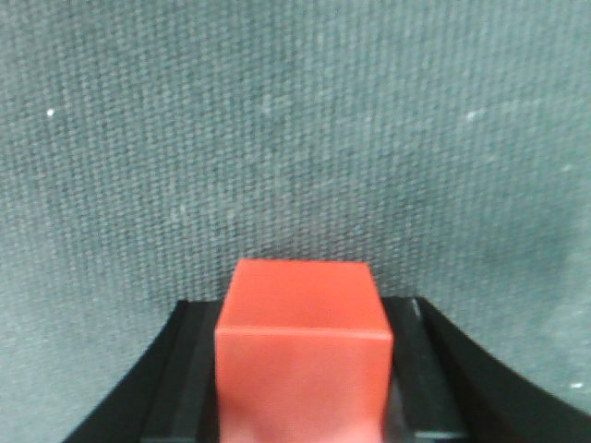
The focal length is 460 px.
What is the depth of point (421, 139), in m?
0.10
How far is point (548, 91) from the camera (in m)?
0.10
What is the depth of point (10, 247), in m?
0.12
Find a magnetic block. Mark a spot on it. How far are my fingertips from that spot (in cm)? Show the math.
Where the fingertips would meet: at (296, 320), depth ≈ 12.0 cm
Magnetic block: at (305, 339), depth ≈ 8.8 cm
Ahead = object depth − fingertip depth = 8.8 − 12.0 = -3.2 cm
Right of the fingertips ≈ 0.2 cm
Down from the fingertips ≈ -0.5 cm
Straight-line distance = √(ahead² + right² + down²) = √((-3.2)² + 0.2² + (-0.5)²) = 3.2 cm
